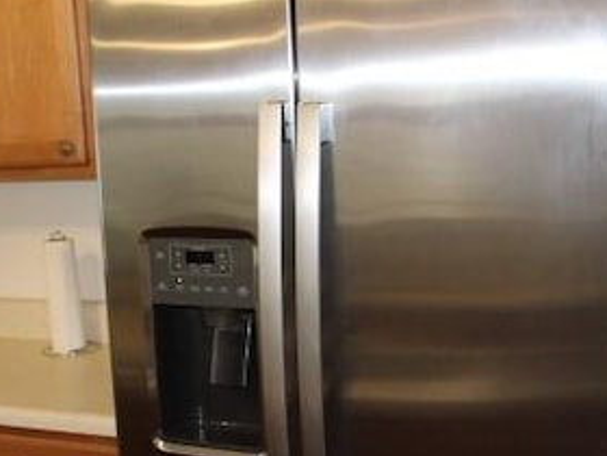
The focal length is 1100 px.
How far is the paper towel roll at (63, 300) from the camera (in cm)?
276.2
